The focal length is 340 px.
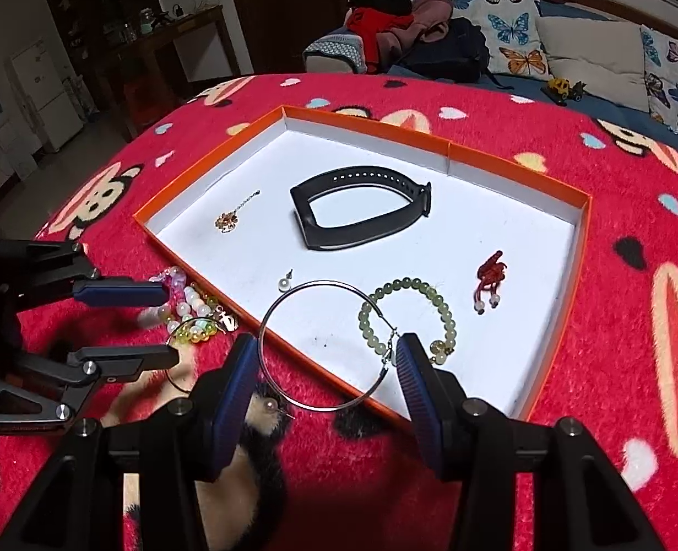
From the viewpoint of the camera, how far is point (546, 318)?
168 millimetres

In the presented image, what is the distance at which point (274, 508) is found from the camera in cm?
13.1

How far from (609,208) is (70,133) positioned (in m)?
4.856

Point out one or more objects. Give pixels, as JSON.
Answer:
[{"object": "hoop earring", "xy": [324, 344]}]

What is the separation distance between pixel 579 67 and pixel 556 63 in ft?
0.373

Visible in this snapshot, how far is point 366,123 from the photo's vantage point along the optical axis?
0.272 meters

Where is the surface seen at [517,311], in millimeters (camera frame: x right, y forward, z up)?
(103, 175, -22)

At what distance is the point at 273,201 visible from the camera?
0.864 feet

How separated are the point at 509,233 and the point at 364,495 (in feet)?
0.600

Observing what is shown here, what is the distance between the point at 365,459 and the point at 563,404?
0.352ft

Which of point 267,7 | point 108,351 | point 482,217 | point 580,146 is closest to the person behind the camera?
point 108,351

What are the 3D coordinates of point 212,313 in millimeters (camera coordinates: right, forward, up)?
(-79, 202, -25)

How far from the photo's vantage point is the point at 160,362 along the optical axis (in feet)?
0.496

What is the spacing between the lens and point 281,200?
0.863 feet

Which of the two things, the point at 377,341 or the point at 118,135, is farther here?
the point at 118,135

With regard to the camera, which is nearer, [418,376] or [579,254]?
[418,376]

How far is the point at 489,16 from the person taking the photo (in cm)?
108.8

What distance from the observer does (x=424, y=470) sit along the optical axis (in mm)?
137
